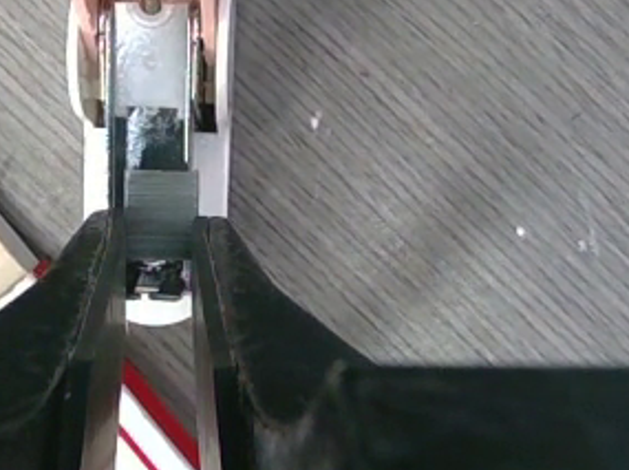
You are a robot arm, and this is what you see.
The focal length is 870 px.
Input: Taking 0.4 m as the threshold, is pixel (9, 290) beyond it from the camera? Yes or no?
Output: No
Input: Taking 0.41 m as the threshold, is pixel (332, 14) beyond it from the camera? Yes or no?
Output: No
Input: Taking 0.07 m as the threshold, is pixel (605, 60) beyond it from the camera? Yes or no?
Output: Yes
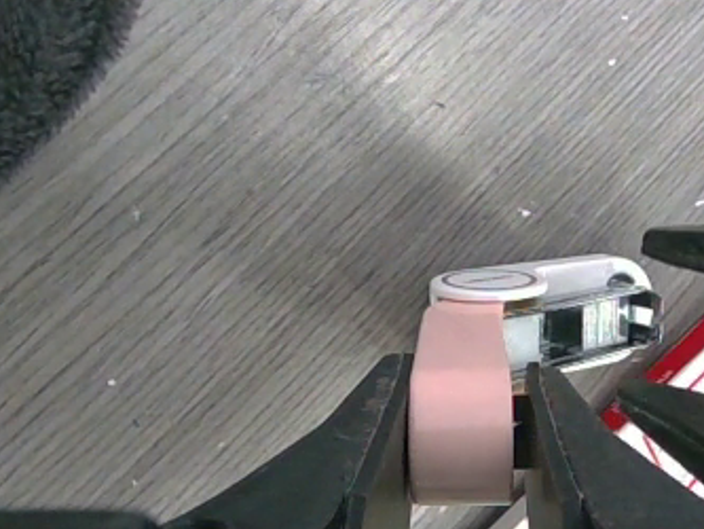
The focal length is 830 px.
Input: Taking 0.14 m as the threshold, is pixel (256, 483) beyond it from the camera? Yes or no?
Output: No
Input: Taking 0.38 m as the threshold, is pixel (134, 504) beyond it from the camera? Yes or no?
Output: No
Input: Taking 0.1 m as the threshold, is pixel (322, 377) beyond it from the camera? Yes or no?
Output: Yes
